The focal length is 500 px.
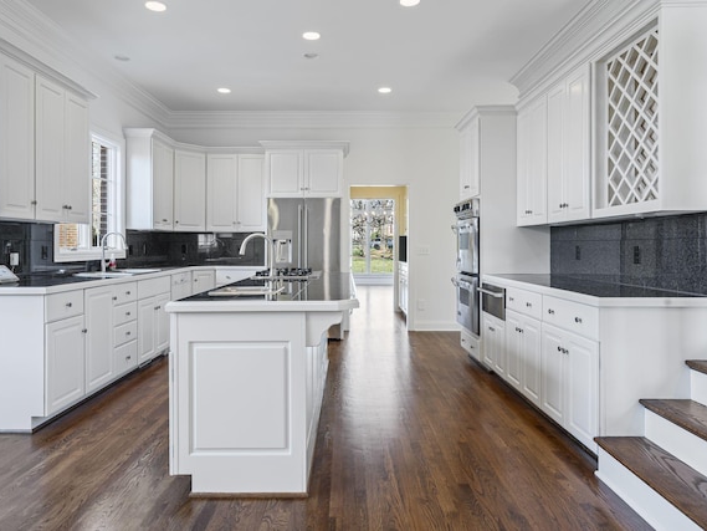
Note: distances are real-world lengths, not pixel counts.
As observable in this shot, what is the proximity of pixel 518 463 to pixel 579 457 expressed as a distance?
362 millimetres

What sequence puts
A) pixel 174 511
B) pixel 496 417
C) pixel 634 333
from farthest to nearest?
pixel 496 417, pixel 634 333, pixel 174 511

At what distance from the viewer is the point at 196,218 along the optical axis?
21.0 ft

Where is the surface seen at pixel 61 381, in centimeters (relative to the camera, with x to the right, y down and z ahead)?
(-189, 75, 316)

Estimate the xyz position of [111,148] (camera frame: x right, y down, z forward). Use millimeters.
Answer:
(-2621, -1263, 5295)

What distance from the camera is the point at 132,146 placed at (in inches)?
217

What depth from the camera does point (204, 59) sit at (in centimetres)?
480

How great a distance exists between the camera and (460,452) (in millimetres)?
2798

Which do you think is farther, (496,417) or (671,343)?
(496,417)

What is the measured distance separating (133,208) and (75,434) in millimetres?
3174

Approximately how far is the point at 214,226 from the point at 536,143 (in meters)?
4.10

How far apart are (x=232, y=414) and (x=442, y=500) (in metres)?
1.03

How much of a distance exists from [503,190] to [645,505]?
3.04 m

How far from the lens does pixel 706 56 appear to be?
2592mm

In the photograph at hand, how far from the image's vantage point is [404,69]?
16.9 feet

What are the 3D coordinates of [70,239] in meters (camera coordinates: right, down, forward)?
(-2.60, -0.24, 4.48)

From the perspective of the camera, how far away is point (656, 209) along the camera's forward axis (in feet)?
8.79

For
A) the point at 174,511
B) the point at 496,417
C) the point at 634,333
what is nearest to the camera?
the point at 174,511

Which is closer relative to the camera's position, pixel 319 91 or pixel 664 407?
pixel 664 407

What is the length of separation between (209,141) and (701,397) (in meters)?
6.18

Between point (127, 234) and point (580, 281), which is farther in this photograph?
point (127, 234)

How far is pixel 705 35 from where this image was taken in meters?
2.59

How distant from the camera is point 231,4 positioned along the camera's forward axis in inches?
145
